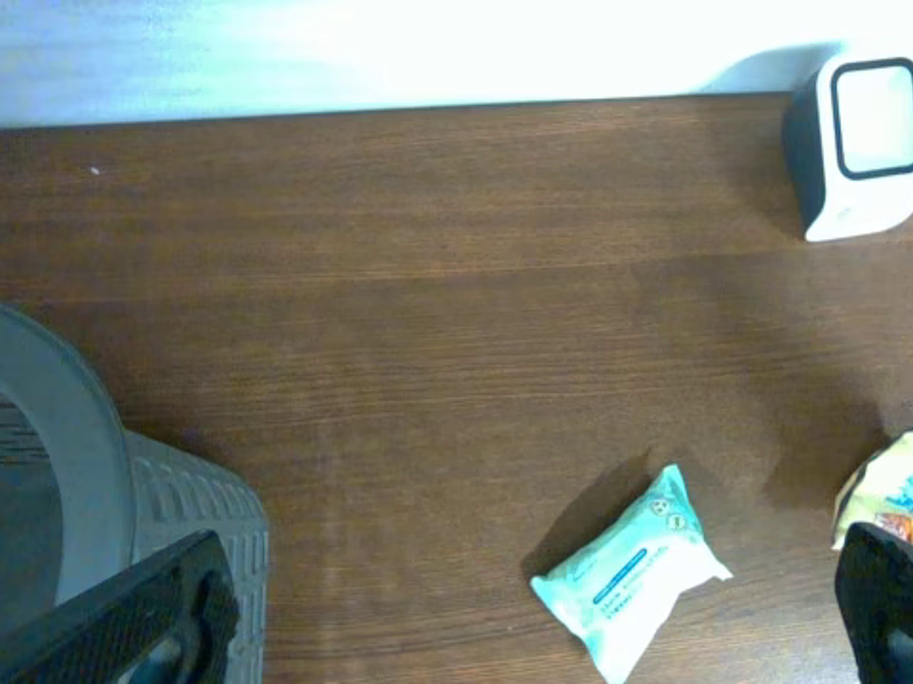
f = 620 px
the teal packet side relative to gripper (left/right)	right
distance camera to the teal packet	41.6 cm
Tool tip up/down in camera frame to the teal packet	down
